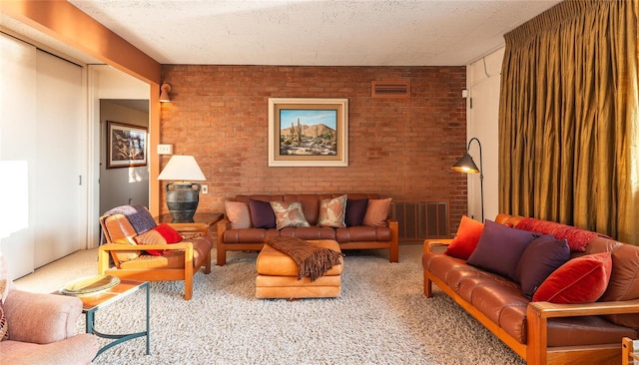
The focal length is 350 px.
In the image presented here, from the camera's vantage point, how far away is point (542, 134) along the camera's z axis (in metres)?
3.36

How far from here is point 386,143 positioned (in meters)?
5.41

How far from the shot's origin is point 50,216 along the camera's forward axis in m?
4.43

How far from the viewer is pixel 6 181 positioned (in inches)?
144

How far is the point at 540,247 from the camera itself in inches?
94.7

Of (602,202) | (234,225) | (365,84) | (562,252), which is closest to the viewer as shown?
(562,252)

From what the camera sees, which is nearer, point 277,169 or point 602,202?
point 602,202

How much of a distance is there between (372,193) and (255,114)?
2.15 metres

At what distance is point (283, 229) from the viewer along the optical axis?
4480mm

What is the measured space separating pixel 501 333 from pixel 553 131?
80.7 inches

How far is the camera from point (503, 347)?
2.41m

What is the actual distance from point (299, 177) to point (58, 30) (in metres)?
3.28

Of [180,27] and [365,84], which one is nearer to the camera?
[180,27]

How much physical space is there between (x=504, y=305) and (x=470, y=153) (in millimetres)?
3655

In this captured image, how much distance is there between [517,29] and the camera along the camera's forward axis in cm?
379

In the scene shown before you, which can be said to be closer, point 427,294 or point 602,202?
point 602,202

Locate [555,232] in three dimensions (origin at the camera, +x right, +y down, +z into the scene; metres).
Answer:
(1.80, 0.39, 2.68)

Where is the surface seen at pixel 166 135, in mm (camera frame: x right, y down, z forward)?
(-2287, -708, 5227)

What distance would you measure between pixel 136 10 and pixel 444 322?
13.0 feet

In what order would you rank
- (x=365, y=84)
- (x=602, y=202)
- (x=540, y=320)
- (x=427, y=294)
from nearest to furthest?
(x=540, y=320), (x=602, y=202), (x=427, y=294), (x=365, y=84)

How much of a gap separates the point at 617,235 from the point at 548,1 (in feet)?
7.03

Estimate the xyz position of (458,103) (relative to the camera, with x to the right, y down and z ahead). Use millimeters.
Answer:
(2165, -1234, 5445)

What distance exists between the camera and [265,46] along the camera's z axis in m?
4.44
